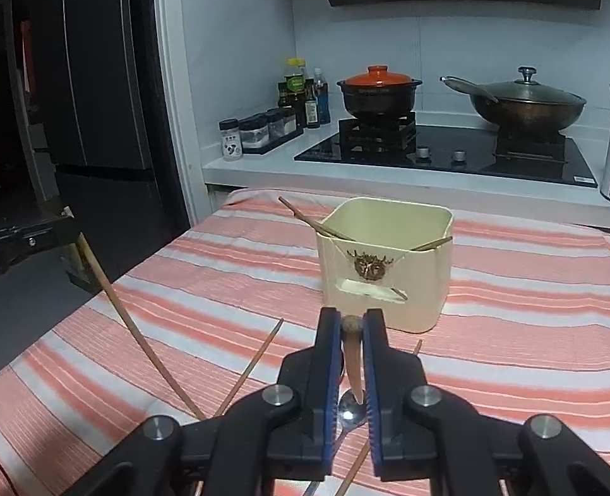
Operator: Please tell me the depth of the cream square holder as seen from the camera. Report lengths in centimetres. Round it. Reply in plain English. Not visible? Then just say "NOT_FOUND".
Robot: About 45 cm from the camera.
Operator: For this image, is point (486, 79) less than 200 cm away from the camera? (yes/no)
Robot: yes
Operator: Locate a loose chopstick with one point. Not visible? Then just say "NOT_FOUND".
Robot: (254, 362)
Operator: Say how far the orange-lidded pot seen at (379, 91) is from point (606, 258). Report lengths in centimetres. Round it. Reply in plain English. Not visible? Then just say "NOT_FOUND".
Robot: Roughly 71 cm.
